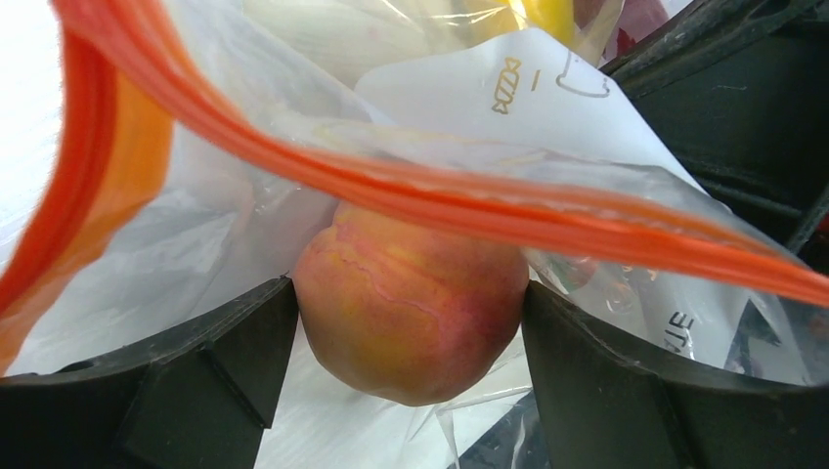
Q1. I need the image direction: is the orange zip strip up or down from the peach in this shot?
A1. Up.

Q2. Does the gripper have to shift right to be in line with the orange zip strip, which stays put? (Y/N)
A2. Y.

